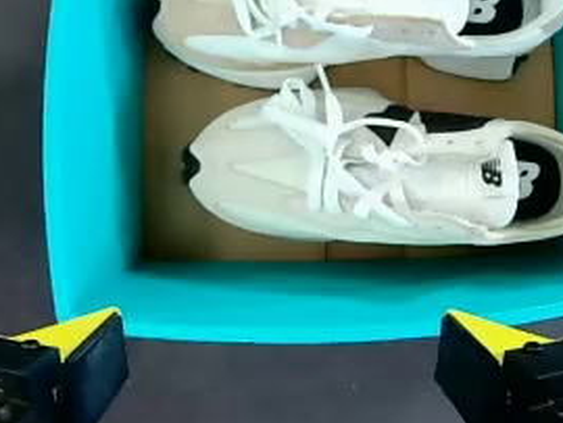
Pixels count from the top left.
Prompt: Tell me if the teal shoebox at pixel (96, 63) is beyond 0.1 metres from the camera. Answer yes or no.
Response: Yes

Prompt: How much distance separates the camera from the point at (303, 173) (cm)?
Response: 25.8 centimetres.

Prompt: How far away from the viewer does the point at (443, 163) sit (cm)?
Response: The point at (443, 163) sits about 23.9 centimetres away.

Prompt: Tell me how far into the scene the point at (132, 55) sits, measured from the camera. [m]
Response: I'd estimate 0.291 metres.

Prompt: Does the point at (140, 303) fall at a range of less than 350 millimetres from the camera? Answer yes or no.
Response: Yes

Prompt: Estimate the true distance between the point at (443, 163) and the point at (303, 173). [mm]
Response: Best guess: 82 millimetres.

